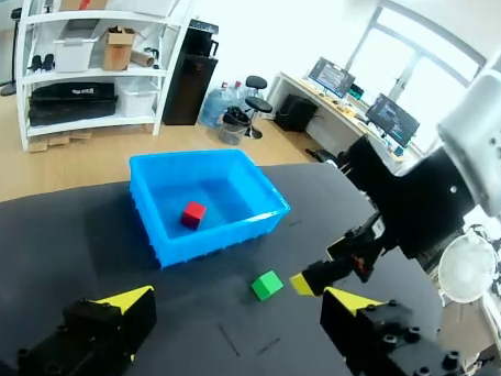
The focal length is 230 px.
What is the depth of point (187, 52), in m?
1.552
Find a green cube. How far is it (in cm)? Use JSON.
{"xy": [266, 286], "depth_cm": 31.1}
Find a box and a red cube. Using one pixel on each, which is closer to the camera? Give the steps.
Box: at (206, 245), depth ≈ 31.5 cm
Red cube: at (192, 214), depth ≈ 34.7 cm
Compare the depths: 31.5 < 34.7
Answer: box
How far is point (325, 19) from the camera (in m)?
2.081
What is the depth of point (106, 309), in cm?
7.1
